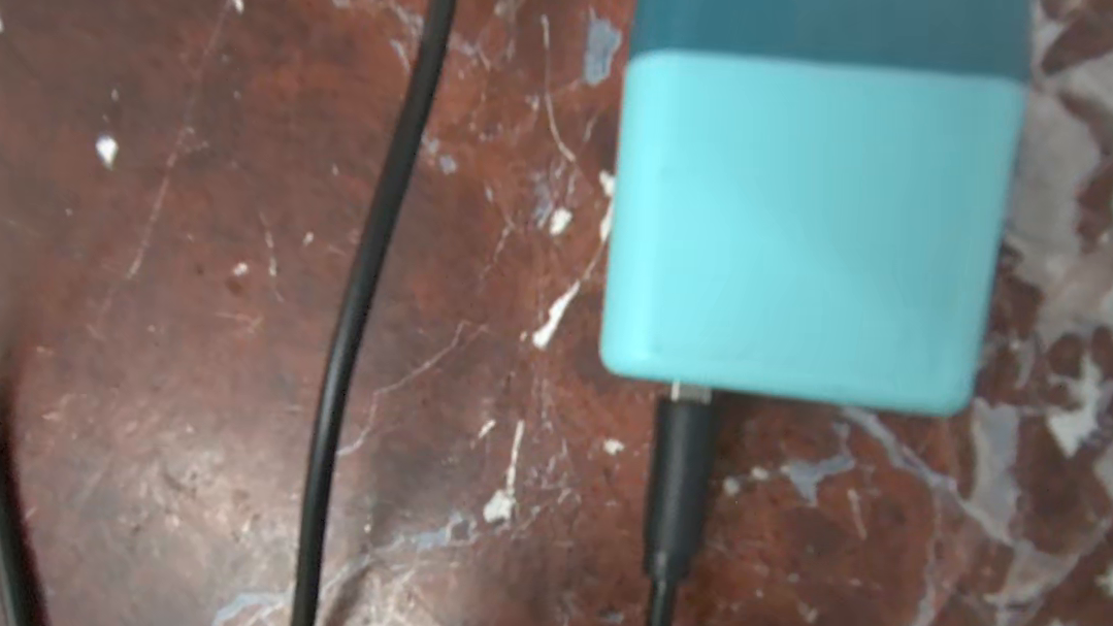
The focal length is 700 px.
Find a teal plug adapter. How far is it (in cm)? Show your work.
Position in the image: (823, 99)
Edges: (624, 91), (1016, 142)
Span in the image = √((1016 - 624)² + (142 - 91)²) = 395 px
Physical span ≈ 4.2 cm
Distance from the camera = focal length · physical span / span in the image = 700 · 4.2 / 395 = 7.4 cm
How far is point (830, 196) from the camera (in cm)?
7.6
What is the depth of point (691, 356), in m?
0.079
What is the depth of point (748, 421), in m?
0.099
